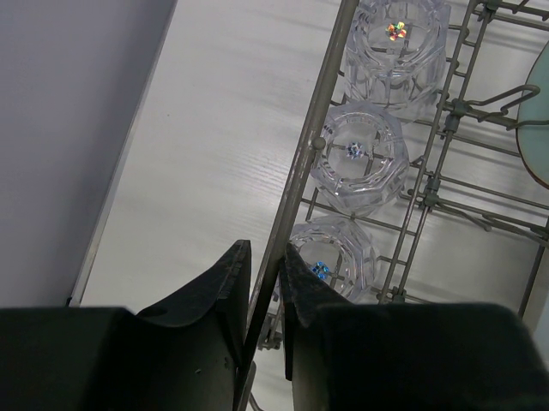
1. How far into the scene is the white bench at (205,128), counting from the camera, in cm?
37.4 cm
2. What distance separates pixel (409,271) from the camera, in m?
0.344 m
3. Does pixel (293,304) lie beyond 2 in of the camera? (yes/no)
yes
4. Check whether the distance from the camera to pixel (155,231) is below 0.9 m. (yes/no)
yes
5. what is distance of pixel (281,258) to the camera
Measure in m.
0.119 m
